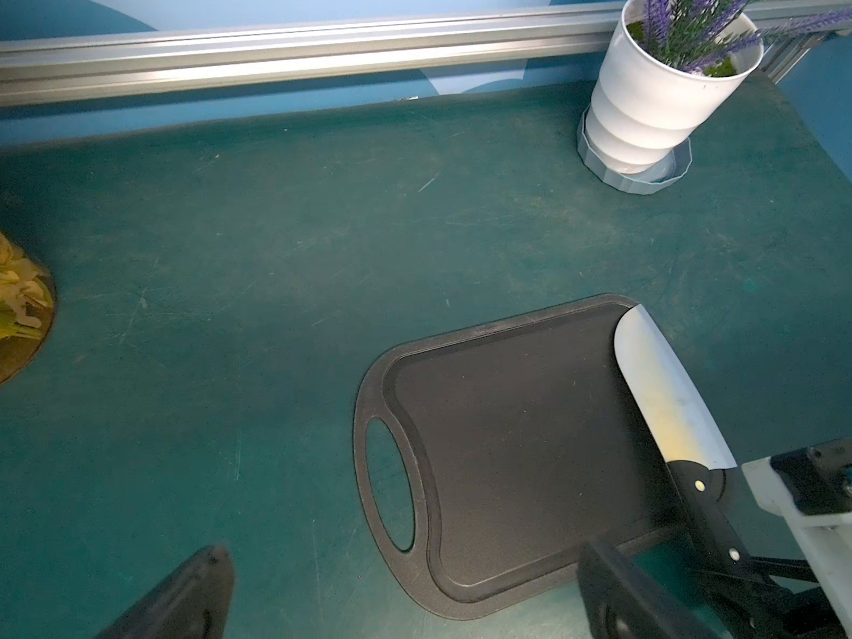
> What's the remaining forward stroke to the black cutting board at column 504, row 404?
Looks like 7.4in.
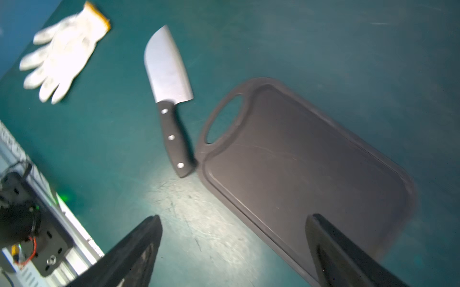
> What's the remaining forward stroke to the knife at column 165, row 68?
Looks like 10.4in.
